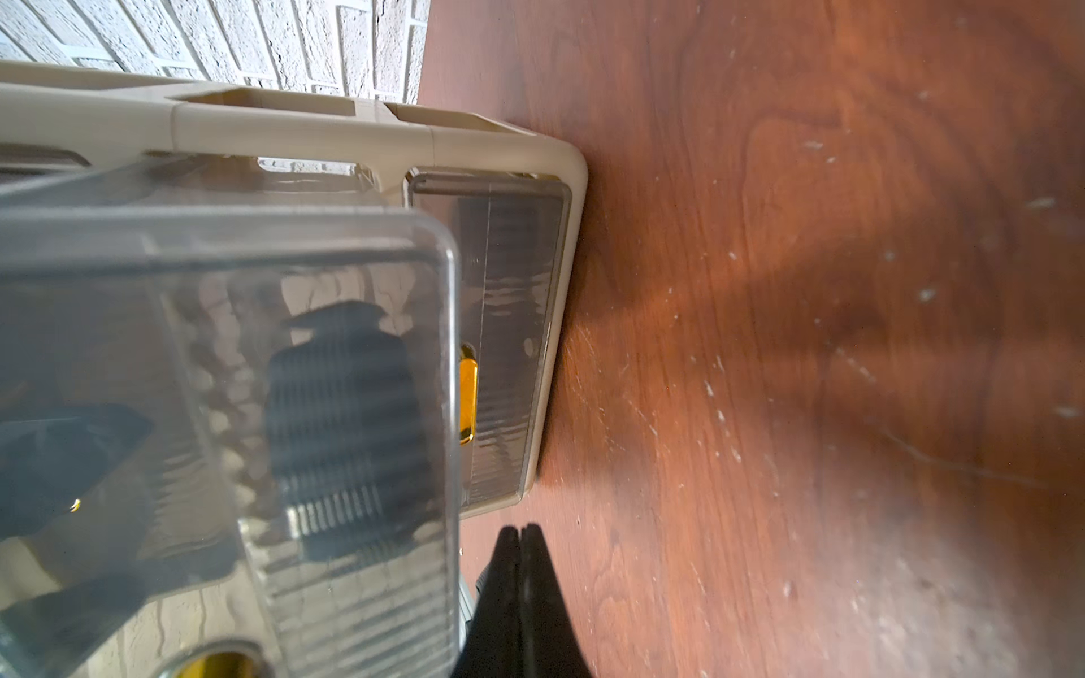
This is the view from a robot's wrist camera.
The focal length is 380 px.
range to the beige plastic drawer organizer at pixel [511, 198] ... 14.1 centimetres
